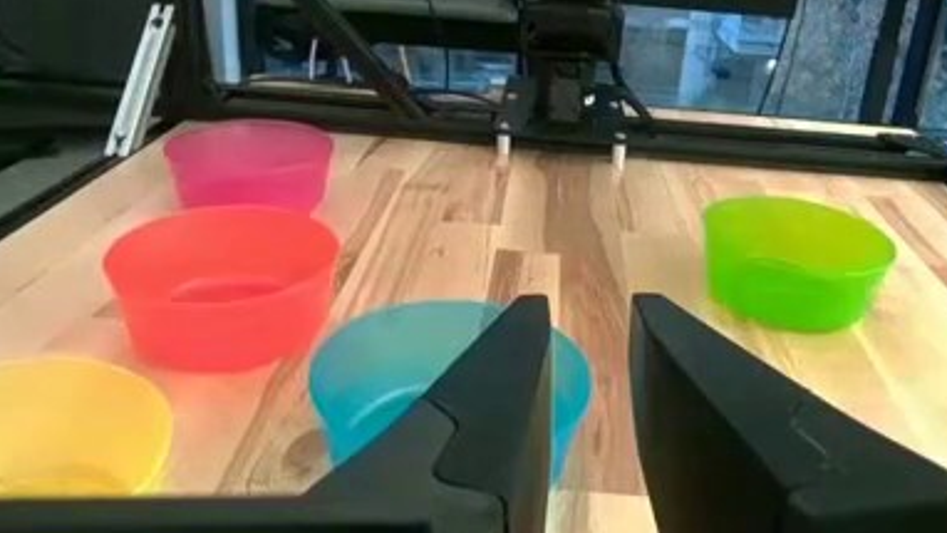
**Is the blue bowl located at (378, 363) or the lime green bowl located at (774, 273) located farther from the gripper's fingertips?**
the lime green bowl

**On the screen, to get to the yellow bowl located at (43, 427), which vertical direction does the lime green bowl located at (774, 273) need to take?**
down

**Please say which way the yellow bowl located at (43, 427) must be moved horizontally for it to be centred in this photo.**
right

